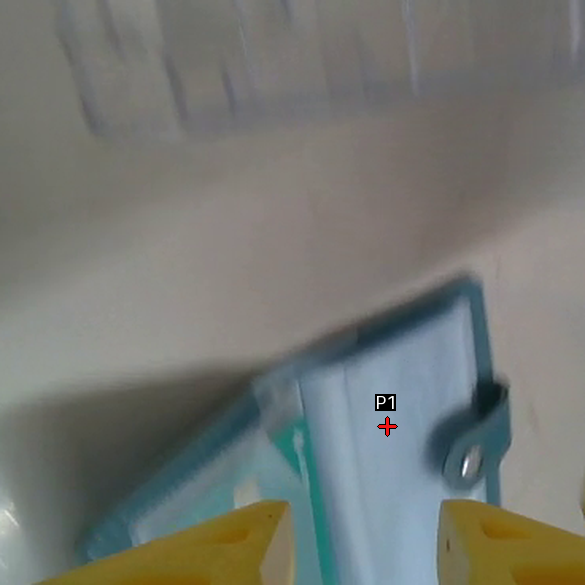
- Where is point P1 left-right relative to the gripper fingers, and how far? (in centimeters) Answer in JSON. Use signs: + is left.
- {"left_cm": -0.8}
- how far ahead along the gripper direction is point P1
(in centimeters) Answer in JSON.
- {"value_cm": 9.0}
